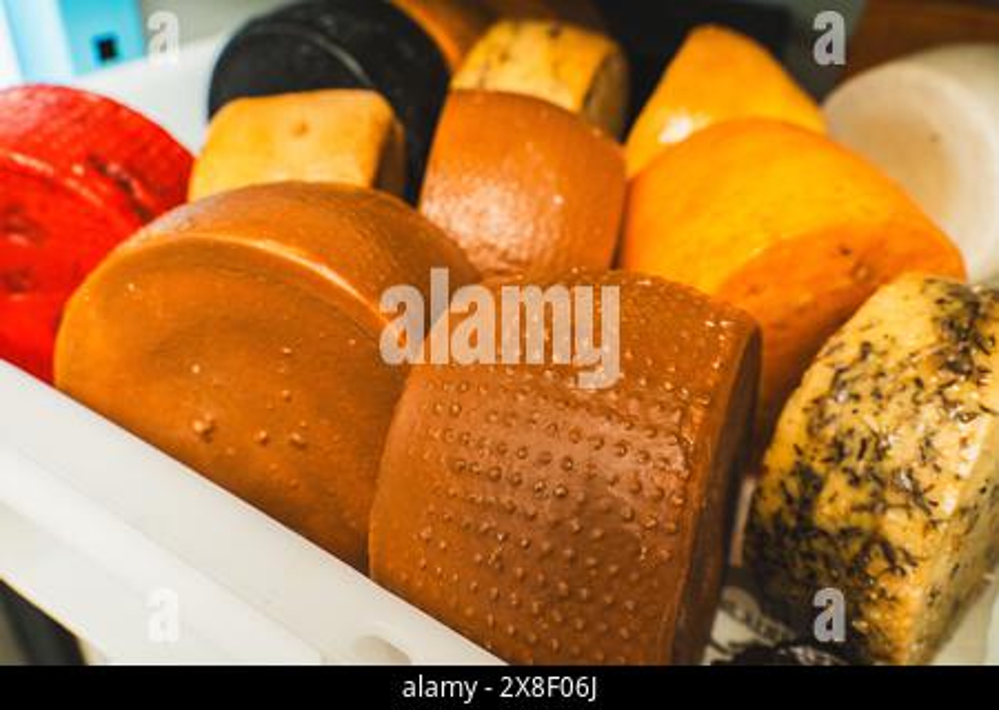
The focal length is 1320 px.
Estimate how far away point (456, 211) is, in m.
0.61
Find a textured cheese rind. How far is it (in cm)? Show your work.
Position in the image: (303, 143)
Endpoints: (203, 149), (402, 136)
Size in the image = √((402 − 203)² + (149 − 136)²) = 199 px
Physical size ≈ 9.8 cm
Distance = focal length × physical size / size in the image = 1320 × 9.8 / 199 = 65.0 cm
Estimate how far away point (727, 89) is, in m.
0.71
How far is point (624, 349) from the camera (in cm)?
50.3
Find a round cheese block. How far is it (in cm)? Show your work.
Position in the image: (260, 342)
Endpoints: (56, 356), (473, 276)
Size in the image = √((473 − 56)² + (356 − 276)²) = 425 px
Physical size ≈ 17.7 cm
Distance = focal length × physical size / size in the image = 1320 × 17.7 / 425 = 55.0 cm
